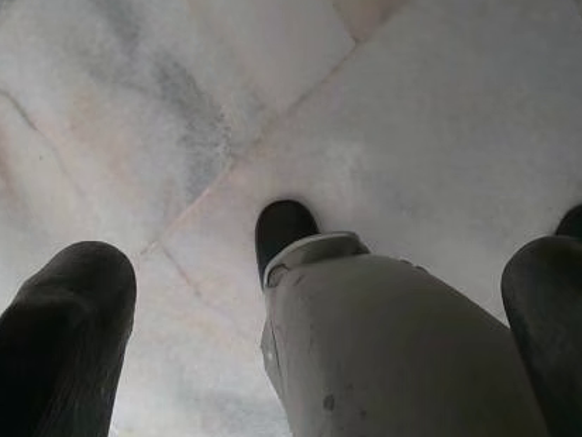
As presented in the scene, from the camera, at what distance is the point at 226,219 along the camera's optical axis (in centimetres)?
58.7

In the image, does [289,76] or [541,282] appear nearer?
[541,282]

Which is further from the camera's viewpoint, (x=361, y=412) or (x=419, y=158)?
(x=419, y=158)

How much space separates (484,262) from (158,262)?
0.343 metres

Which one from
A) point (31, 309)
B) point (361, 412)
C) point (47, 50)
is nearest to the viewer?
point (31, 309)

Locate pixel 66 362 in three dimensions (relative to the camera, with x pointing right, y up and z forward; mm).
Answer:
(-28, -18, 69)

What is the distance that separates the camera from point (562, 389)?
0.080 m

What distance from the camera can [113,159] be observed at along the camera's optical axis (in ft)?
1.904

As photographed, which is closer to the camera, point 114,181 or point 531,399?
point 531,399

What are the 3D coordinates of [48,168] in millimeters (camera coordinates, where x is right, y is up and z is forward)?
(-253, 52, 581)

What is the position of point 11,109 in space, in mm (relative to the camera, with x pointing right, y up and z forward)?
(-289, 113, 575)

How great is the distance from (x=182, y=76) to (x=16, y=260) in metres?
0.262

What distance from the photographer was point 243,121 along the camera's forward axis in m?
0.579

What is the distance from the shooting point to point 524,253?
0.098 m

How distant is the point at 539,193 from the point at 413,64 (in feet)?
0.615

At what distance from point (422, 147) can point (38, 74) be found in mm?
400

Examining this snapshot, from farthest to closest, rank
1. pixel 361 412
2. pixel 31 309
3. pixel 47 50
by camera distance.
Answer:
1. pixel 47 50
2. pixel 361 412
3. pixel 31 309

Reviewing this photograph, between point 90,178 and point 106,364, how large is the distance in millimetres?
534

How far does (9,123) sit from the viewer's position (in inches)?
22.70

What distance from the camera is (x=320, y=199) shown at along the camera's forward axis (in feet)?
1.926

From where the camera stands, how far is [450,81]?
0.578 meters

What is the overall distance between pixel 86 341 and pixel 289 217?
1.614ft

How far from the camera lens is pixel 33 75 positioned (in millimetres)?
573
